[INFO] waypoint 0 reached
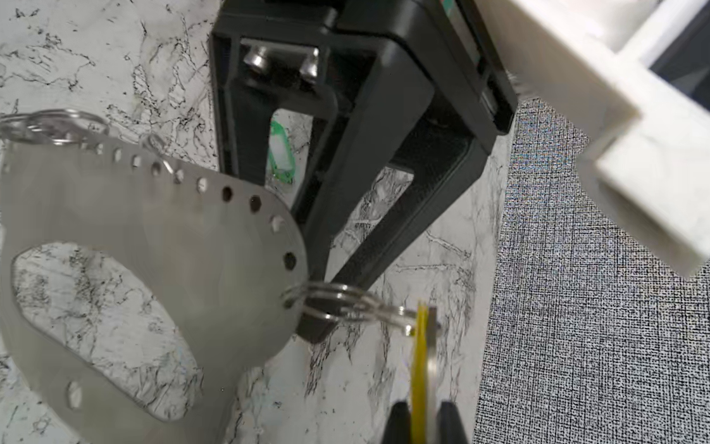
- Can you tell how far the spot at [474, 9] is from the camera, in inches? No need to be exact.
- Roughly 4 inches.
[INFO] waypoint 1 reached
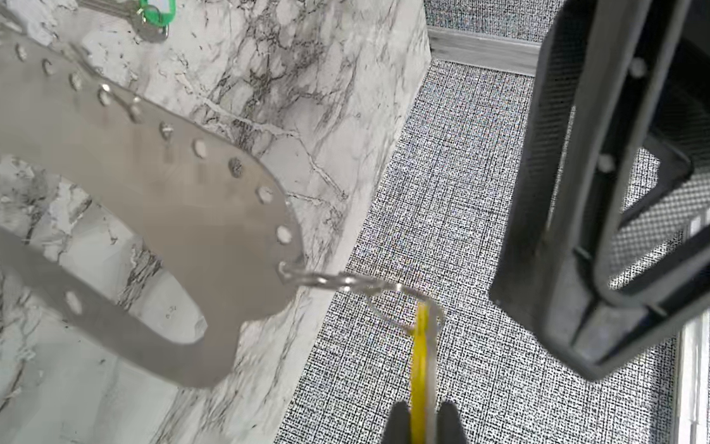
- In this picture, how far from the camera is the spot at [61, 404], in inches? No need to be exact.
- Roughly 12 inches.
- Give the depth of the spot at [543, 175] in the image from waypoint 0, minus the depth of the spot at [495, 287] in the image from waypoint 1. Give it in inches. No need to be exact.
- 24 inches.
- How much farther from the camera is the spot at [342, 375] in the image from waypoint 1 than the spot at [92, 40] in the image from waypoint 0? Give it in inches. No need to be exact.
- 13 inches.
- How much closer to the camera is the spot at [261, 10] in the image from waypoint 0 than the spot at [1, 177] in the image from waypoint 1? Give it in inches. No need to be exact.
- 5 inches.
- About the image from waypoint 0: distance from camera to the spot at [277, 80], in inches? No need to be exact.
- Roughly 5 inches.
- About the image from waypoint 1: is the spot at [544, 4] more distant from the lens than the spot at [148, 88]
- Yes.
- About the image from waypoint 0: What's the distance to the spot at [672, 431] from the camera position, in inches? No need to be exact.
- Roughly 19 inches.
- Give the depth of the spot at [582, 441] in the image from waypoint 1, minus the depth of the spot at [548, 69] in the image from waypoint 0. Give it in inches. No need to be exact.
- 16 inches.
